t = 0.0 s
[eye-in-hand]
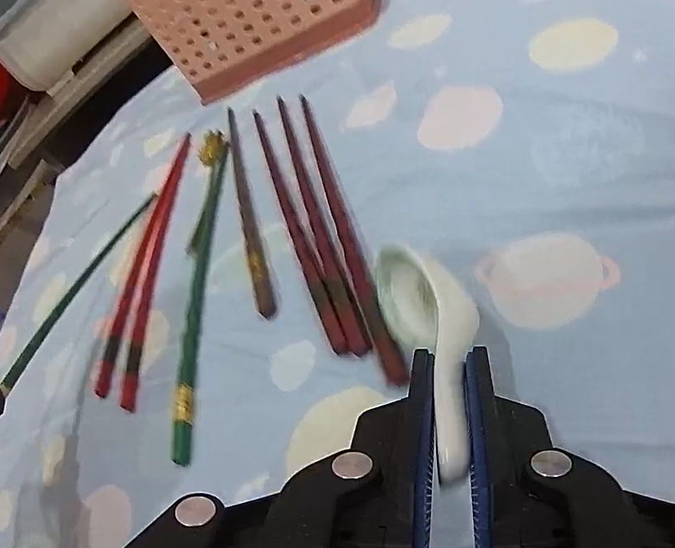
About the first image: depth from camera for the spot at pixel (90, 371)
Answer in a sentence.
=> As far as I can tell, the spot at pixel (90, 371) is 30.3cm from the camera.
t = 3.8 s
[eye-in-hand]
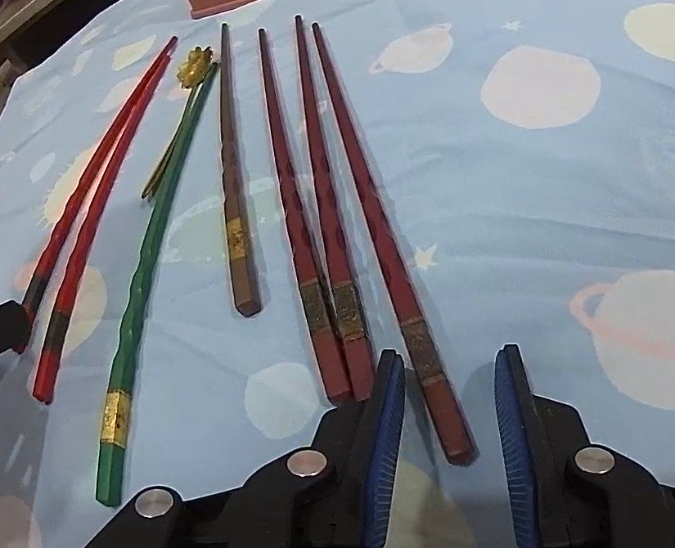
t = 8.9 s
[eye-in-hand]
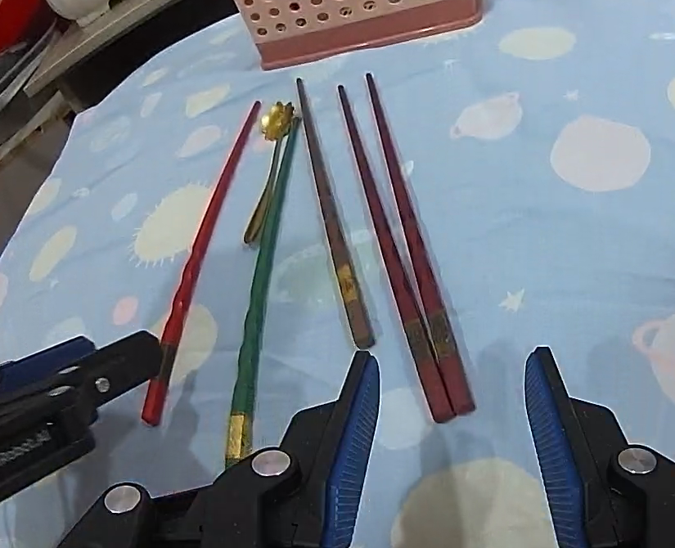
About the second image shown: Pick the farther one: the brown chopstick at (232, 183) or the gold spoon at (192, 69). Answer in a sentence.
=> Comparing how far the brown chopstick at (232, 183) and the gold spoon at (192, 69) are from the camera, the farther is the gold spoon.
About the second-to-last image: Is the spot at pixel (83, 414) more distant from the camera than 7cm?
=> yes
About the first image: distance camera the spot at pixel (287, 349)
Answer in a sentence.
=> The distance from the camera to the spot at pixel (287, 349) is 21.9cm.
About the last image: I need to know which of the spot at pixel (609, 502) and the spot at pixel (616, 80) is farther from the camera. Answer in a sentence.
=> When the spot at pixel (609, 502) and the spot at pixel (616, 80) are compared by camera distance, the farther is the spot at pixel (616, 80).
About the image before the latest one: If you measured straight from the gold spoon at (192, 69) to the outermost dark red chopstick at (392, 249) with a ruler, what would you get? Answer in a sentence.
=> The distance separating the gold spoon at (192, 69) and the outermost dark red chopstick at (392, 249) is roughly 19.0cm.
